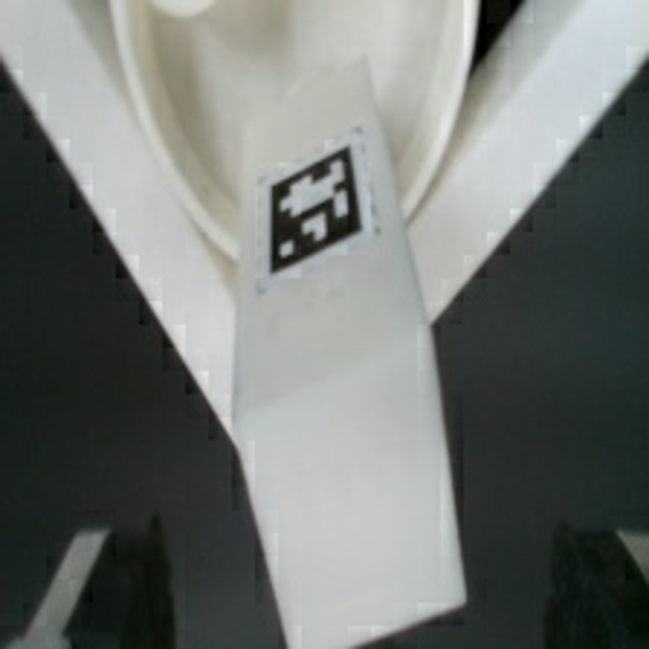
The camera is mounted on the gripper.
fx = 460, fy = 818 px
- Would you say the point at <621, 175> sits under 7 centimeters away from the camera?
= no
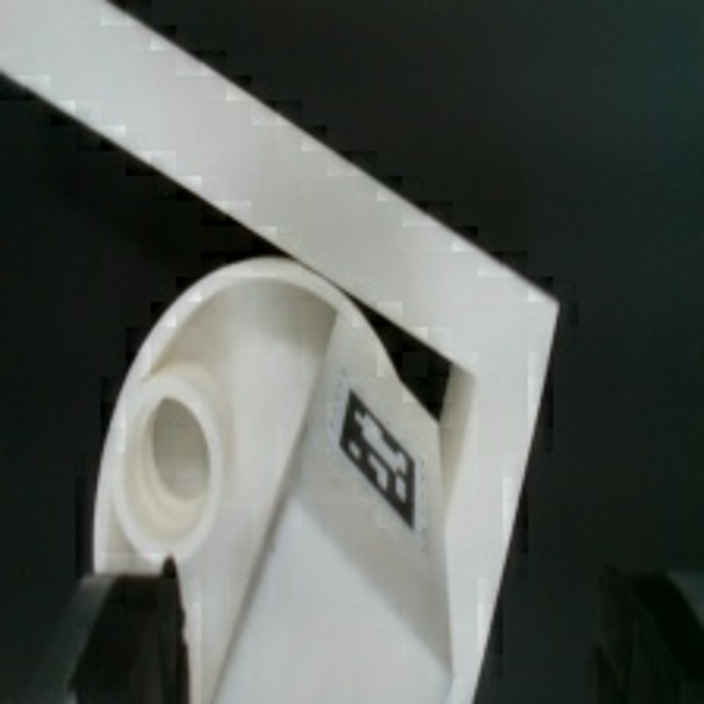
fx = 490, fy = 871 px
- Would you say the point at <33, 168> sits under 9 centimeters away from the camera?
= no
